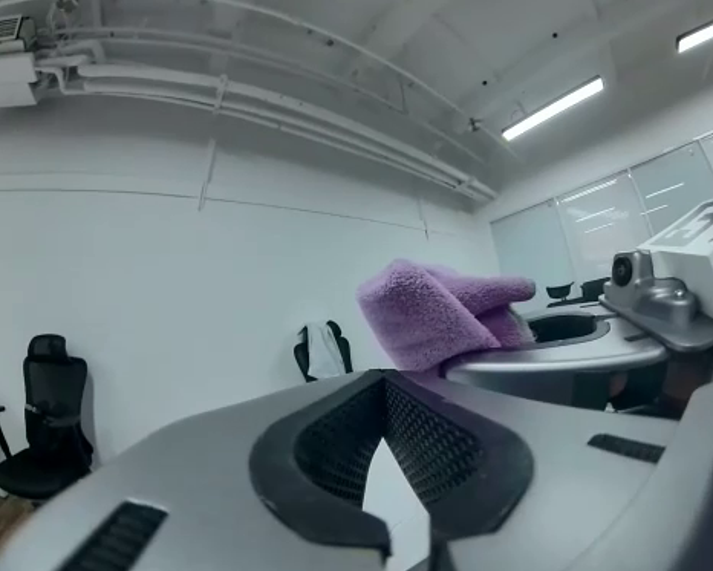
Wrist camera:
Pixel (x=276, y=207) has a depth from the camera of 189 centimeters.
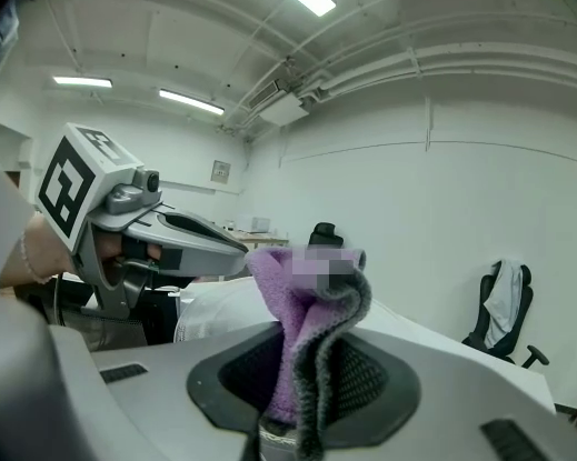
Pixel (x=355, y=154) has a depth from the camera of 199 centimeters.
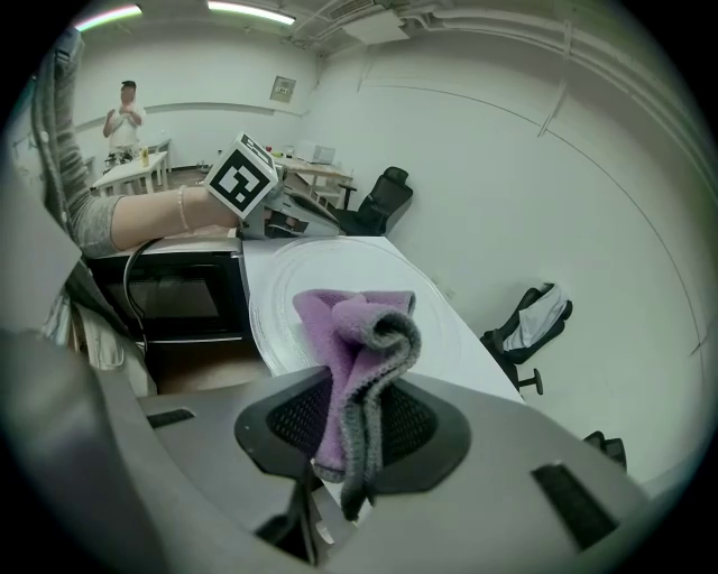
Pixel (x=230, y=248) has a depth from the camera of 19 centimeters.
